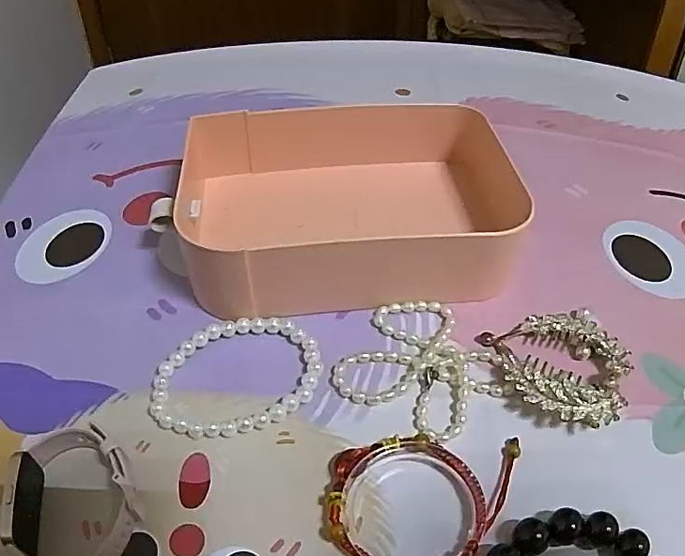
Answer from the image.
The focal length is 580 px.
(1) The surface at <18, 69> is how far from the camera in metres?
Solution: Approx. 1.104 meters.
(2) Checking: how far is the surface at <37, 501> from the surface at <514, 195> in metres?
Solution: Approx. 0.279 meters.
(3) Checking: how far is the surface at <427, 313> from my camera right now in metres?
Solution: Approx. 0.285 meters.
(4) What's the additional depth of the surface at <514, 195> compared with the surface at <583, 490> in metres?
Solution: Approx. 0.087 meters.
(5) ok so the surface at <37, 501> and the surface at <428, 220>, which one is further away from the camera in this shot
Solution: The surface at <428, 220>.
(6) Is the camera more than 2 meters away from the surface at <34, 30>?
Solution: No.
